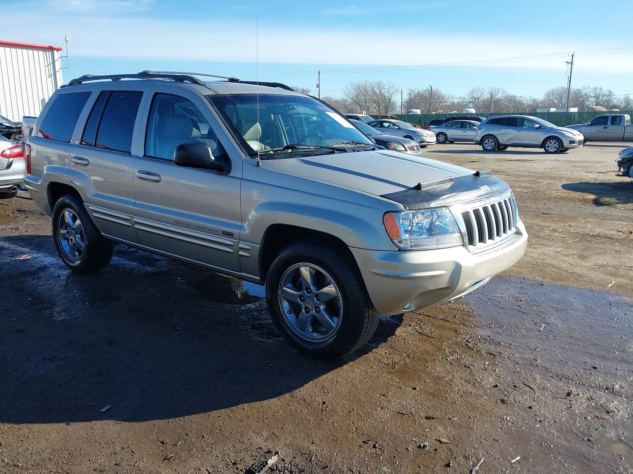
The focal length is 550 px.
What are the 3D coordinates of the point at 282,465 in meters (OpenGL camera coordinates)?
(-0.18, -1.19, -2.87)

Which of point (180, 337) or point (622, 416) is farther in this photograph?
point (180, 337)

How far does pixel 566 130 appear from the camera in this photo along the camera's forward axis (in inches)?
921

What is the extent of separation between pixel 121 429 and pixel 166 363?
2.77 feet

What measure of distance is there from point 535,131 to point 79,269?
71.3 feet

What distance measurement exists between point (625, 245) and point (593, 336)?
343 centimetres

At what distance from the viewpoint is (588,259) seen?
22.0 ft

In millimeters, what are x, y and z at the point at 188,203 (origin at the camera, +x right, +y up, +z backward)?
(-1061, 282, -4579)

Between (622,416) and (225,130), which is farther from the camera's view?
(225,130)

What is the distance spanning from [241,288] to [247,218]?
67.0 inches

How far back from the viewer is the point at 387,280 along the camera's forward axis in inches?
140

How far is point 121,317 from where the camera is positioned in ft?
16.0

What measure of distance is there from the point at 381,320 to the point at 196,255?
1.69 m

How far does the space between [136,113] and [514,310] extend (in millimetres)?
3899

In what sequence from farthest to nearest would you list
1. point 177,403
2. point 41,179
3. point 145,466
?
point 41,179 > point 177,403 > point 145,466

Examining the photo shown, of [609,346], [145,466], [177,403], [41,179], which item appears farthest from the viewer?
[41,179]

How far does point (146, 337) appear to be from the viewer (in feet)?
14.7

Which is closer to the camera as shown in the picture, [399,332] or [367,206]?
[367,206]

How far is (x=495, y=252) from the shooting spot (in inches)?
156

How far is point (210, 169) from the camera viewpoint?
4.37 meters

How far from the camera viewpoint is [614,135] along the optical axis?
94.9 ft

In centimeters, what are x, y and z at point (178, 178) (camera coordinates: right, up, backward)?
(-116, 49, -462)

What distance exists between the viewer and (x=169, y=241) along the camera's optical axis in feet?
15.9
